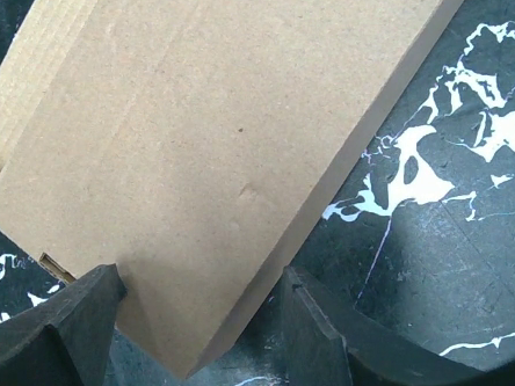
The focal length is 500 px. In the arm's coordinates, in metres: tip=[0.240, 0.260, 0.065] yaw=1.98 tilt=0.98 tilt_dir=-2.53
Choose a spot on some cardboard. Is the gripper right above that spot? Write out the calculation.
Cardboard: pixel (247, 50)
Going straight down, the gripper lands at: (195, 276)
Error right in the picture ~ 0.018 m
Error up in the picture ~ 0.064 m
Picture right, in the arm's axes = (cos(yaw), sin(yaw)) = (cos(1.98), sin(1.98)) = (-0.398, 0.917)
Picture up, in the arm's axes = (-sin(yaw), cos(yaw)) = (-0.917, -0.398)
Move = error right * picture right + error up * picture up = 0.018 * (-0.398, 0.917) + 0.064 * (-0.917, -0.398) = (-0.066, -0.009) m
New position = tip + move = (0.240, 0.260) + (-0.066, -0.009) = (0.174, 0.251) m
Distance to move = sqrt((-0.066)**2 + (-0.009)**2) = 0.067 m
Lined up (within 0.02 m)? 0.067 >= 0.02, so no
